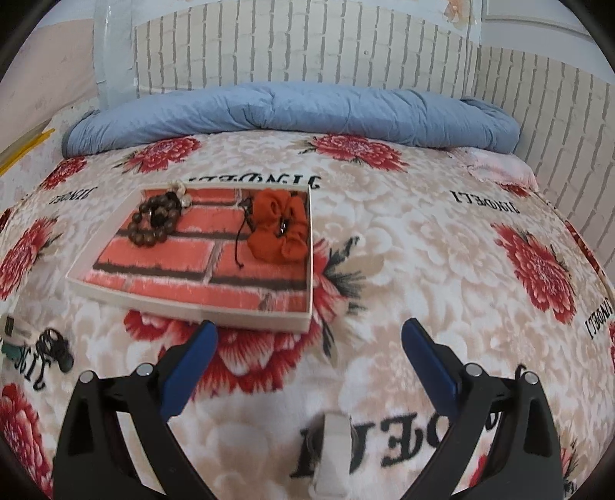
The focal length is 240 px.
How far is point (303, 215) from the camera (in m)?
0.304
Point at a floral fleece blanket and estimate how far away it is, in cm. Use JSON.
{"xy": [502, 282], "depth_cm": 28.3}
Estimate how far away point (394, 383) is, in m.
0.191
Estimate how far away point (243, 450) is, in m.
0.138
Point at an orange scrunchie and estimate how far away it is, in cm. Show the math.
Location: (274, 207)
Edges: (276, 263), (282, 190)
Size in pixels = √((282 − 276)² + (263 − 190)²) = 73 px
Actual size ≈ 9.1 cm
Depth = focal length × actual size / size in pixels = 240 × 9.1 / 73 = 29.9 cm
